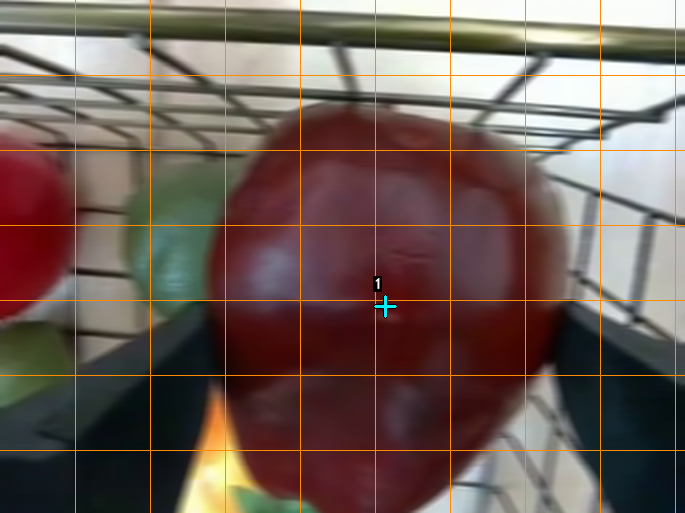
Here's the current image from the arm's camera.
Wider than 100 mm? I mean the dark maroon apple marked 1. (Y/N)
N
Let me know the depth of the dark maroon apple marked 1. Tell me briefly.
Maybe 86 mm.
